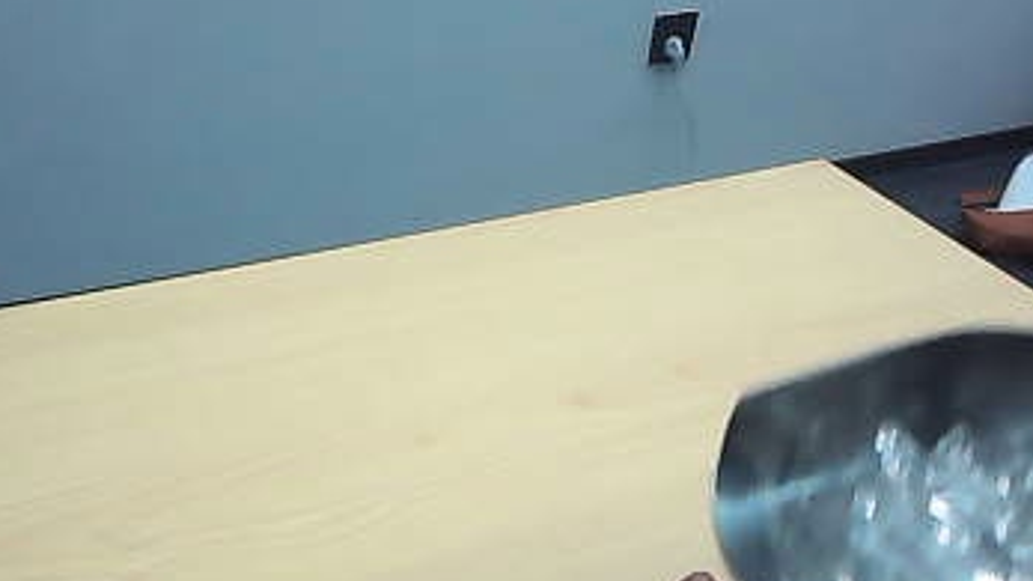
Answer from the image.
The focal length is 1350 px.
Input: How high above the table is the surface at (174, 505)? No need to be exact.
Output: About 0 cm.
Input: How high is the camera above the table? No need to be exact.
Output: About 40 cm.
